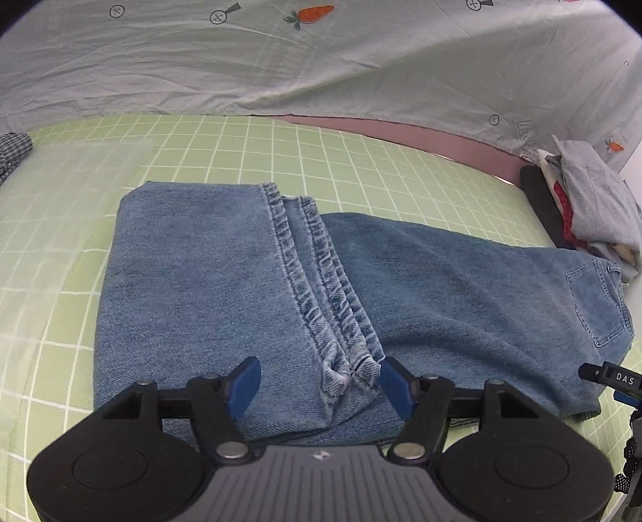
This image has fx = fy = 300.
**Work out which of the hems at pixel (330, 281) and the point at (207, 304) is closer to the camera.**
point at (207, 304)

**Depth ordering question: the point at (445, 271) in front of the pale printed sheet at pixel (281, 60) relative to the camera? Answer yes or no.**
yes

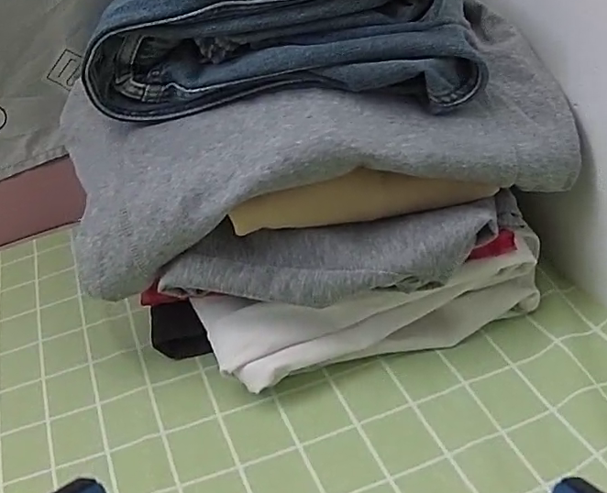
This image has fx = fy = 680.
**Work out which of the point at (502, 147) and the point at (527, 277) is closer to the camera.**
point at (502, 147)

